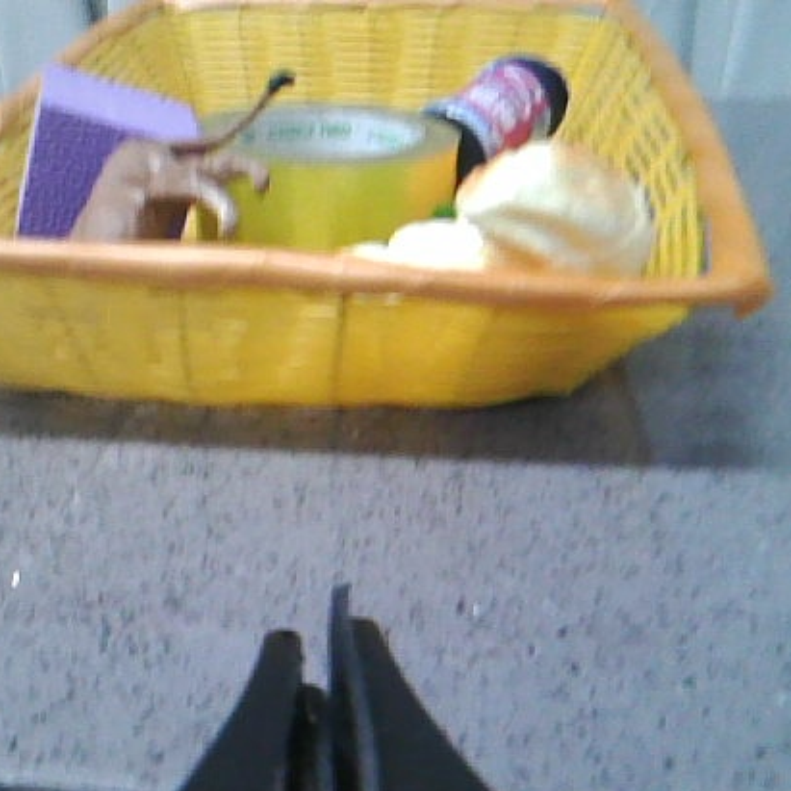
### Estimate how much forward motion is left before the fingertips come level with the tape.
27 centimeters.

### Would lining up on the tape mean heading right?
Yes.

